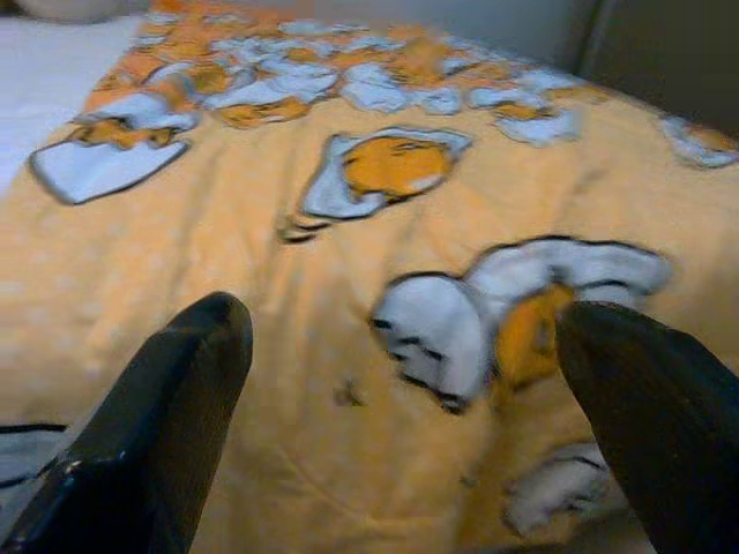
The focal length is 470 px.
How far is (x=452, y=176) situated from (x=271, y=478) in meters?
0.311

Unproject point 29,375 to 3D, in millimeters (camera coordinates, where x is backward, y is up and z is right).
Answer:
(-287, -63, -209)

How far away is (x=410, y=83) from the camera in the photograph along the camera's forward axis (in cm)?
70.5

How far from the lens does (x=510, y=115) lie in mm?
598

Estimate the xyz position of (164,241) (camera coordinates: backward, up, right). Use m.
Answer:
(-0.350, 0.023, -0.153)

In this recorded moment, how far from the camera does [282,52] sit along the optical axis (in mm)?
824

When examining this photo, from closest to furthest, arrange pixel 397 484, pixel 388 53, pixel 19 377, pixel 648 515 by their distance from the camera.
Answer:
pixel 648 515, pixel 19 377, pixel 397 484, pixel 388 53

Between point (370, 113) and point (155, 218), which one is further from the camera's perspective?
point (370, 113)

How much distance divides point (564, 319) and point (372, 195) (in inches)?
12.92

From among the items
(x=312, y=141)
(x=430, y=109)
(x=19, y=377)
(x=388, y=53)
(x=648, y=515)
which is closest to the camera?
(x=648, y=515)

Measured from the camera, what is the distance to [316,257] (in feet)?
1.195

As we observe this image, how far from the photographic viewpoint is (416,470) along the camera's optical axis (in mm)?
365

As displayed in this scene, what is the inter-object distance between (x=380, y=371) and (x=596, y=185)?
30.5 cm

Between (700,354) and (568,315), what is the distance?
2.9cm

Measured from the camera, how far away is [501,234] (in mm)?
406

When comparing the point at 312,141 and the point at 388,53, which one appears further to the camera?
the point at 388,53

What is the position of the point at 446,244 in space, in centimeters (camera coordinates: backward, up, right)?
(-39.3, 2.4, 6.5)

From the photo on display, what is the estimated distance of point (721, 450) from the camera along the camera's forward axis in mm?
61

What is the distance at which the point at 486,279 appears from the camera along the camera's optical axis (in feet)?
1.236

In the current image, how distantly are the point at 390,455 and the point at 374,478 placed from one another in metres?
0.022

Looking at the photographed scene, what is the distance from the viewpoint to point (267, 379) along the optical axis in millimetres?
332

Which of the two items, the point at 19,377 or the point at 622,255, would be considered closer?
the point at 19,377

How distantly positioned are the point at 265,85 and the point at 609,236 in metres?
0.479
